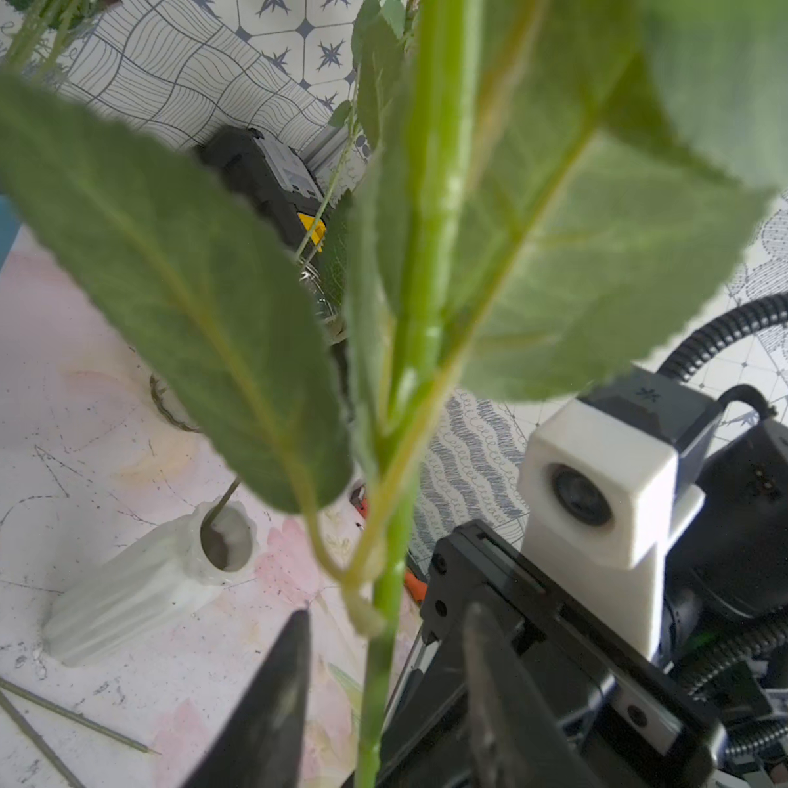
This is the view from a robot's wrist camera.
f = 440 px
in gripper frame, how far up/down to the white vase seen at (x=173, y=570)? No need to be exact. 0.13 metres down
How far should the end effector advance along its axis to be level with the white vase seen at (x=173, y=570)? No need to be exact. 0.13 metres
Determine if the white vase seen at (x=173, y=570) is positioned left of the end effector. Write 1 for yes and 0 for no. 1
